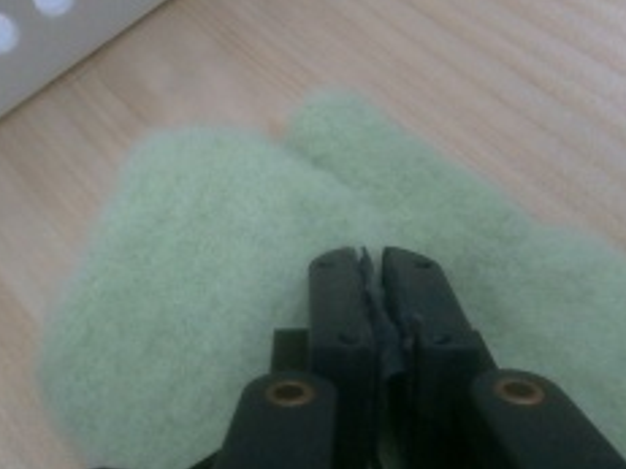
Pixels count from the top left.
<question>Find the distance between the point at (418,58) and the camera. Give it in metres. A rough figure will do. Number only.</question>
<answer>0.15</answer>
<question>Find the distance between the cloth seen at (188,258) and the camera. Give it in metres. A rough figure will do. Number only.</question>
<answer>0.13</answer>
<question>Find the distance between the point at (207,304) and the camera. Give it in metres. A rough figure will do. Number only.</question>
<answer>0.13</answer>
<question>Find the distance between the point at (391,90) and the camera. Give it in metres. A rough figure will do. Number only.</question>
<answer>0.15</answer>
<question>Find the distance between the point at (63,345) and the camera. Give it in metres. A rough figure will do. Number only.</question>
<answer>0.13</answer>
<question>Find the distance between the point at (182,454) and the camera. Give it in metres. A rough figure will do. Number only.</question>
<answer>0.09</answer>
